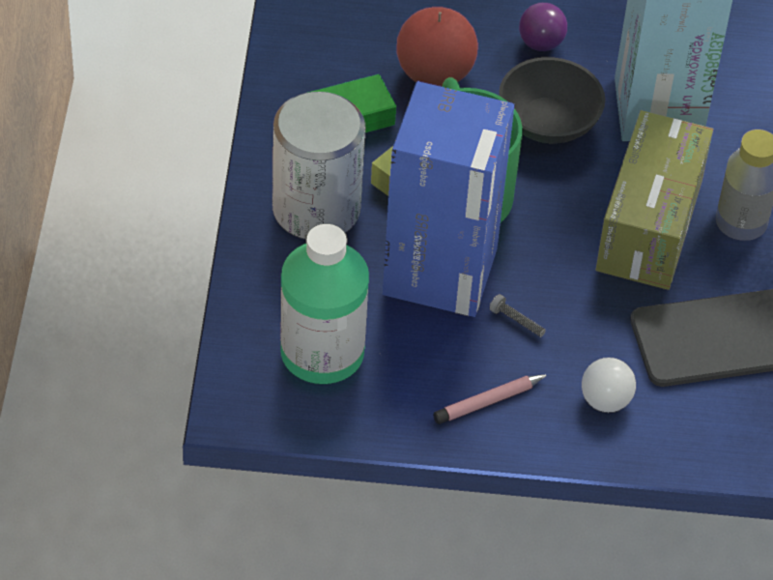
farthest of pixel (71, 509) and pixel (315, 119): pixel (71, 509)
farthest of pixel (203, 220) and the ball seen at (608, 385): pixel (203, 220)
distance camera to the bolt seen at (515, 315) (m): 2.1
the bowl seen at (554, 99) camera depth (m): 2.2
depth to the bottle seen at (748, 188) (m): 2.1
sensor-to-pixel (410, 390) distance (m): 2.0
Euclidean distance the bottle seen at (748, 188) to pixel (203, 220) (m): 1.0
